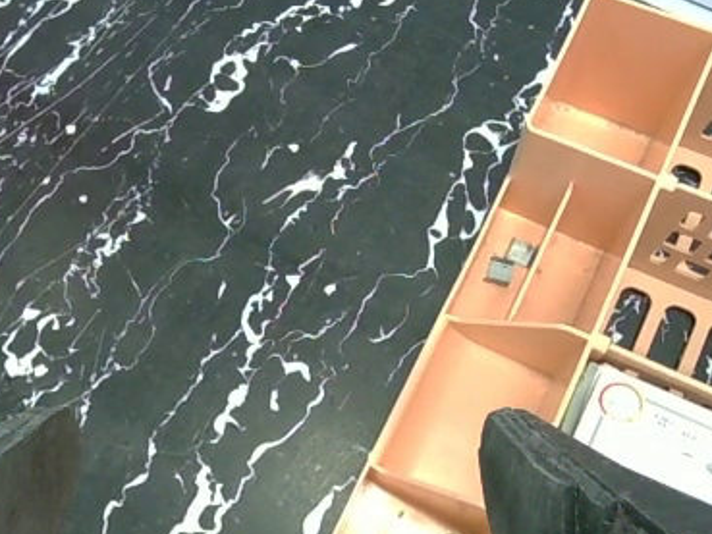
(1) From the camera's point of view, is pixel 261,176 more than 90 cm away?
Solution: No.
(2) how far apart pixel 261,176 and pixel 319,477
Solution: Roughly 17.5 cm.
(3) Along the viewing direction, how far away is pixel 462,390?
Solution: Roughly 36.8 cm.
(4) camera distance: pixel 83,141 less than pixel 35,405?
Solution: No.
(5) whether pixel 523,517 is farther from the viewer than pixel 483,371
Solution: No.
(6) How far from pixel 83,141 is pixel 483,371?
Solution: Roughly 27.0 cm.
